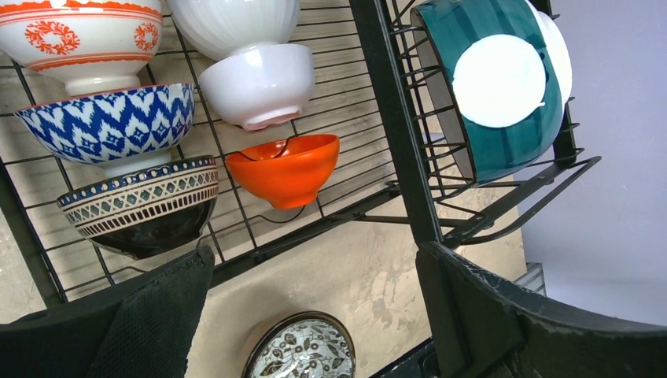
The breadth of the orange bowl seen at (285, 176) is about 0.090 metres.
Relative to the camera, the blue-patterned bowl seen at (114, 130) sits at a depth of 0.215 metres.
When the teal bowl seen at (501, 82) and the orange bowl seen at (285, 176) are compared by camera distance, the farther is the orange bowl.
